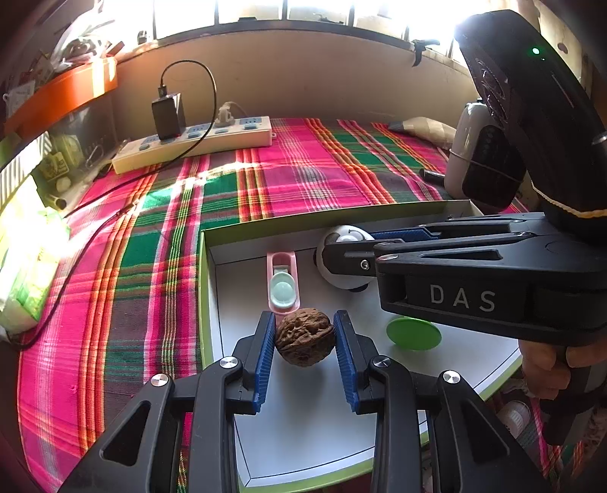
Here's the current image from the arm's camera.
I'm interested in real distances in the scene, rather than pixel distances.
The straight-line distance between the spot at (265, 413) and the spot at (452, 410) is 0.09m.
Measured from the camera, the walnut located at (304, 336) is 0.10m away.
The depth at the spot at (452, 410) is 0.05m.
Comparing the spot at (174, 253) and the spot at (356, 420), the more distant object is the spot at (174, 253).
Looking through the camera, the spot at (363, 300) is about 0.15m away.
The distance between the lens and the spot at (117, 155) is 0.25m.
The distance between the lens and the spot at (265, 413) is 0.10m.
The spot at (312, 252) is at a depth of 0.17m.
